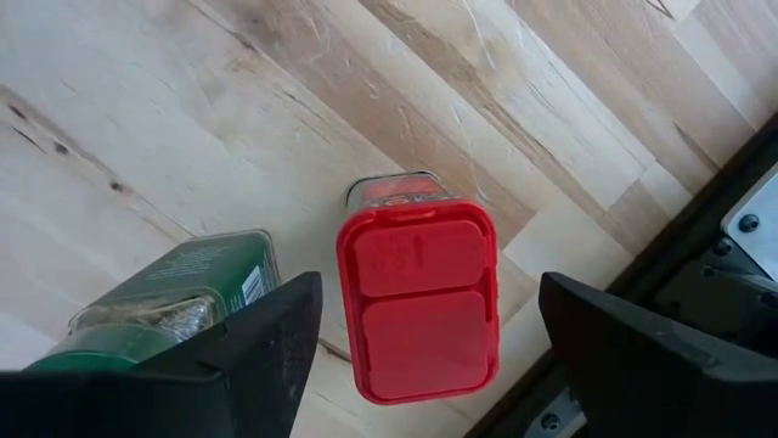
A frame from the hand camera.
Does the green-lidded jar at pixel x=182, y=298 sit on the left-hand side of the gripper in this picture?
yes
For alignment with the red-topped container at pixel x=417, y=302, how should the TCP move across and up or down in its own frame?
left: 0.004 m, down: 0.008 m
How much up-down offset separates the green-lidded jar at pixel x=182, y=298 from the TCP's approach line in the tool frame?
down: 0.007 m
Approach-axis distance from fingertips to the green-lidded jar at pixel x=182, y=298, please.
0.005 m
